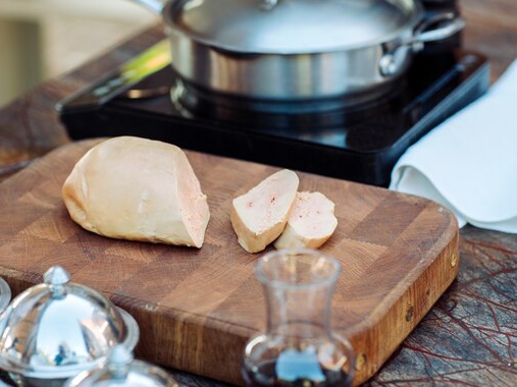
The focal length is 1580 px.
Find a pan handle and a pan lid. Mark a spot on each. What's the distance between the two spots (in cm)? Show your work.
Pan handle: pixel (420, 39), depth ≈ 141.4 cm
Pan lid: pixel (292, 13), depth ≈ 142.4 cm
Offset across the image ≈ 11.7 cm
Depth offset = 142.4 − 141.4 = 1.0 cm
Distance = √(offset across the image² + depth offset²) = √(11.7² + 1.0²) = 11.7 cm
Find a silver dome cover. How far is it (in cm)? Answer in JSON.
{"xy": [56, 329], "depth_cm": 109.0}
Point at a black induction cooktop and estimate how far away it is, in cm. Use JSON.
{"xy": [287, 123], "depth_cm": 141.5}
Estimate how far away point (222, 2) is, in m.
1.47
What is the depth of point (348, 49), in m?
1.38
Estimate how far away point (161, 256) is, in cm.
124.4
